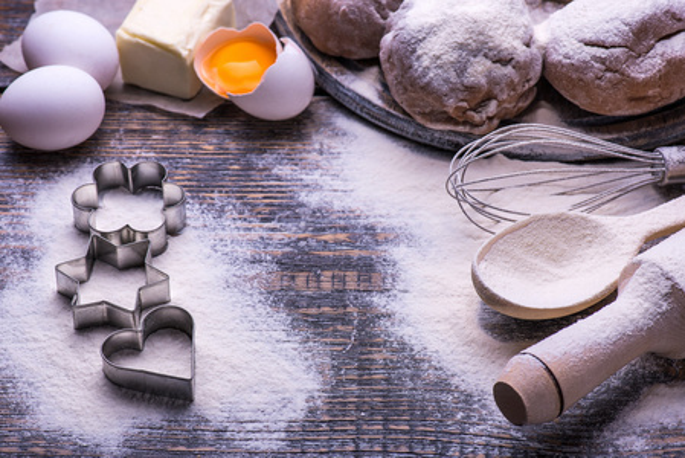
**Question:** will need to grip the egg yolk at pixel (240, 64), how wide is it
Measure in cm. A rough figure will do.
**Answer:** ~3 centimetres

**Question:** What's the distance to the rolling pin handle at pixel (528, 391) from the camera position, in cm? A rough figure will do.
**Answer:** ~39 centimetres

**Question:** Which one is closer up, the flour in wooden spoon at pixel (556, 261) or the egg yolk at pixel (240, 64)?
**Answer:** The flour in wooden spoon

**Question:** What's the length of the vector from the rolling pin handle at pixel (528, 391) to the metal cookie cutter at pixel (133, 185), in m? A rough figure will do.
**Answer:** ~0.19 metres

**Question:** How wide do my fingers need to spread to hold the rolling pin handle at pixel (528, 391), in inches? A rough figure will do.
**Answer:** ~1 inch

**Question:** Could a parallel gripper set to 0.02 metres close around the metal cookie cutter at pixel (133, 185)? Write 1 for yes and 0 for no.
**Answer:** 0

